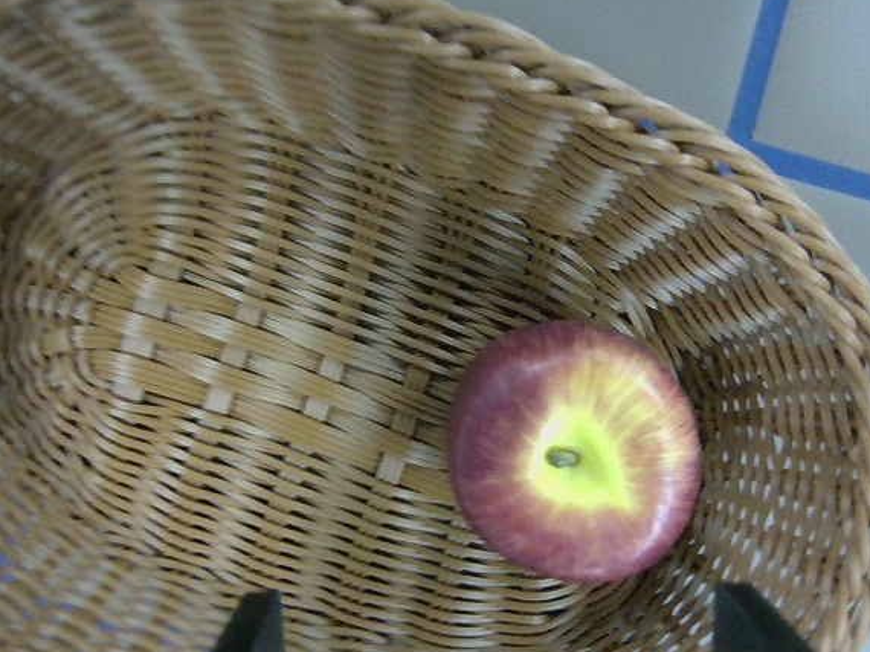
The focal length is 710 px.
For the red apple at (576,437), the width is 2.8 in.
